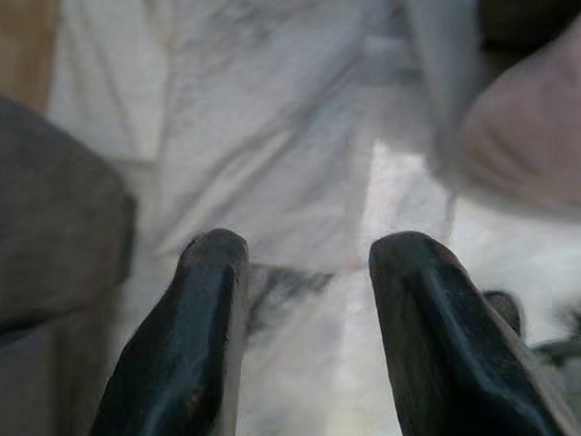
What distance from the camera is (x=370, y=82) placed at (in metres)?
0.617

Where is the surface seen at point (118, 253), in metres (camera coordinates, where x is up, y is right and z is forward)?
(-0.047, -0.227, 0.567)

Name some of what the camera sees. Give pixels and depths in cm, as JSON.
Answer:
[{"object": "pillow", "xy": [552, 135], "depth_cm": 37.9}]

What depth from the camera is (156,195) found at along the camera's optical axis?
2.137 feet

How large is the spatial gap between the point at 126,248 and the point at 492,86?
530 mm

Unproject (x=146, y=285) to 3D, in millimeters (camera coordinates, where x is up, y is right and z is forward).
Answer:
(-102, -218, 653)

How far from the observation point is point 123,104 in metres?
0.659

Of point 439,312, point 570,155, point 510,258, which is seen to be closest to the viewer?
point 439,312

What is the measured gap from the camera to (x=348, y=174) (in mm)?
620

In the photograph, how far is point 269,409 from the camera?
63.3 centimetres

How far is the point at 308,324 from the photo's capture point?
626 mm

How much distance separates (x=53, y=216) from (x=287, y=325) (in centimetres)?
34.9

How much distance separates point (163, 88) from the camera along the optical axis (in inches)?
25.66

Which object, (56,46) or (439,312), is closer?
(439,312)

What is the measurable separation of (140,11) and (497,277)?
650mm

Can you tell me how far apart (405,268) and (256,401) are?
2.019ft

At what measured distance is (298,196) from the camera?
628mm
